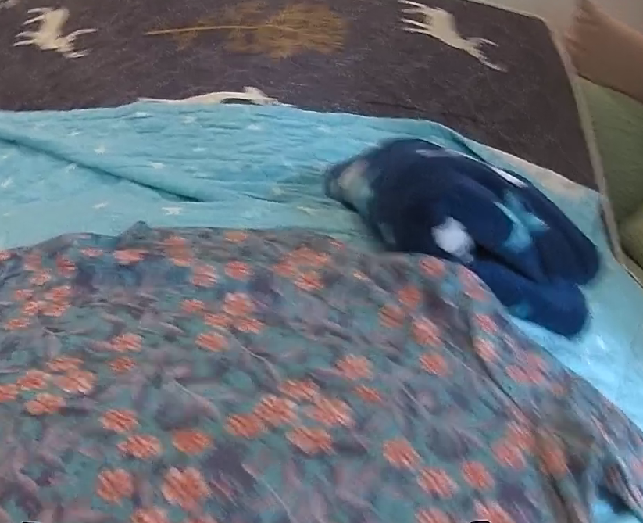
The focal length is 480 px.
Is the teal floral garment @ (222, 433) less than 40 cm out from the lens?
yes
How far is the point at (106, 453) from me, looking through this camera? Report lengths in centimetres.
18.5 cm
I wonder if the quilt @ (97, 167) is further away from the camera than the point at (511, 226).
yes
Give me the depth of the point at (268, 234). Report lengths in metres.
0.416 m
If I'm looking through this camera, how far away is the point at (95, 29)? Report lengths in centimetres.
99.2 cm
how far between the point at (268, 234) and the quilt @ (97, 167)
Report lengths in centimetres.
45.3 cm
